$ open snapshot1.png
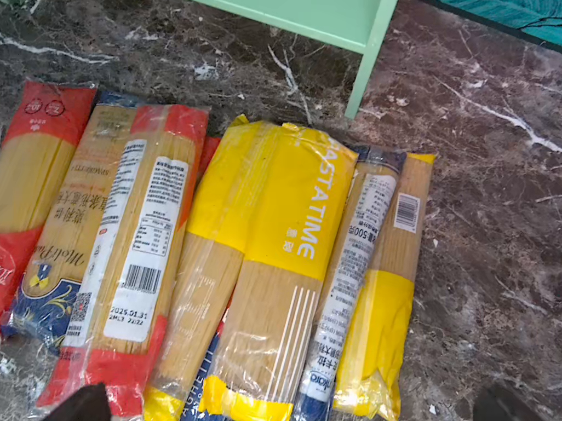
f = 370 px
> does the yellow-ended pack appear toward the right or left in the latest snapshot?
right
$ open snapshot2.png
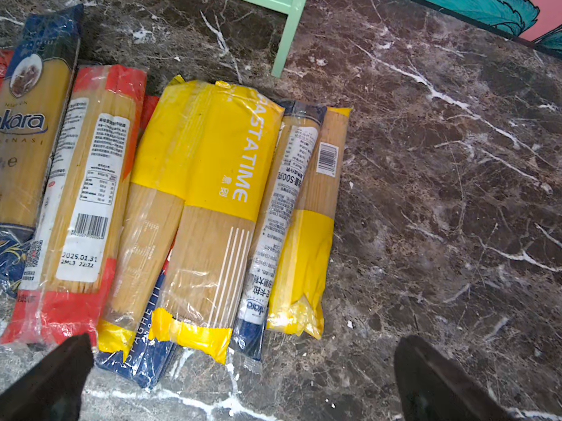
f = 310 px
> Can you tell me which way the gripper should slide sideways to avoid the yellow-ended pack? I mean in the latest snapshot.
right
